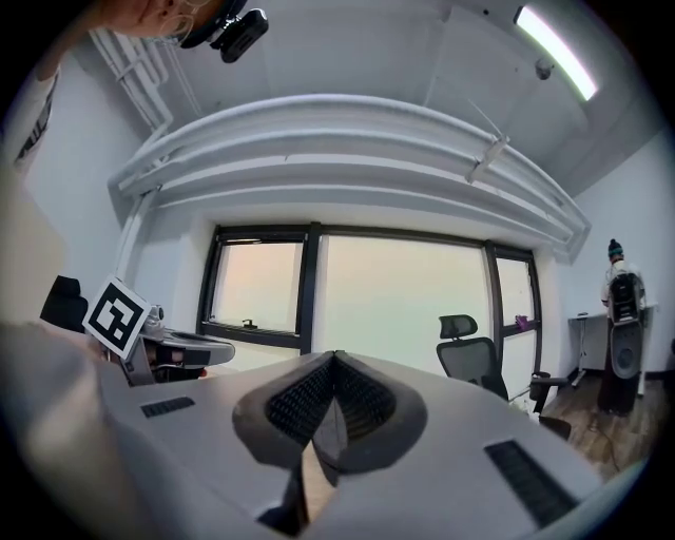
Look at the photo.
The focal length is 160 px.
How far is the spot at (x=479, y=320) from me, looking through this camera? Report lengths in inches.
approximately 42.4 in

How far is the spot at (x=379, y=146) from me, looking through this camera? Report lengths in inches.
approximately 27.9 in

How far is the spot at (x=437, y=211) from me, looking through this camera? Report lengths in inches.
approximately 37.3 in

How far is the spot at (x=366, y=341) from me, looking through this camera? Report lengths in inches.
approximately 42.4 in

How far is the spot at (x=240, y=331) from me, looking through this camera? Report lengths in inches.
approximately 40.7 in

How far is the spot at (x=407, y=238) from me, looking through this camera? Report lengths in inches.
approximately 48.5 in

